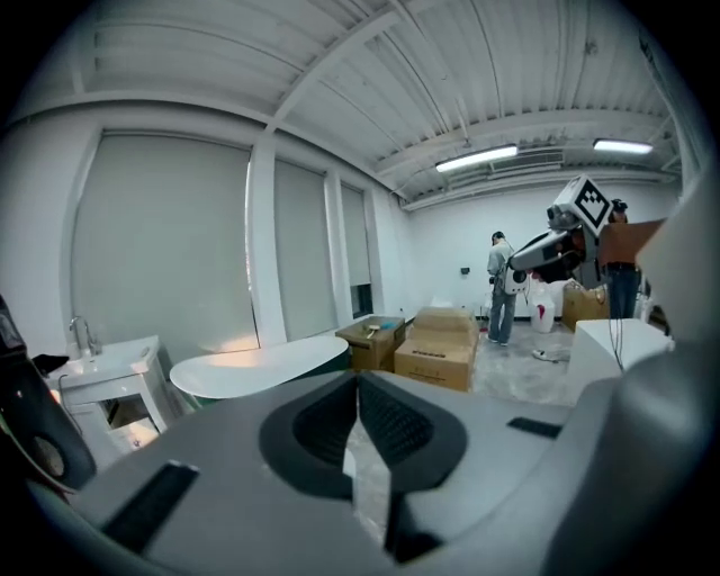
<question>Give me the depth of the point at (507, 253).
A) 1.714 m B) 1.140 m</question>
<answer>A) 1.714 m</answer>
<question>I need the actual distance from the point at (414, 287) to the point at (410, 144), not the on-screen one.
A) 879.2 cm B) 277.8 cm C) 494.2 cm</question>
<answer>B) 277.8 cm</answer>
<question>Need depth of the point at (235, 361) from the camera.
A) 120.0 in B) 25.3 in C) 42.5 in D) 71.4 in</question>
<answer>C) 42.5 in</answer>
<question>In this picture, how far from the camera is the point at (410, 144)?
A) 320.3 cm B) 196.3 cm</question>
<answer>B) 196.3 cm</answer>
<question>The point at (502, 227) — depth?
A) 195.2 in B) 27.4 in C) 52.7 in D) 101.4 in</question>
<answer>D) 101.4 in</answer>
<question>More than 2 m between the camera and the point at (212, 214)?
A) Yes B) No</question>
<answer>B) No</answer>
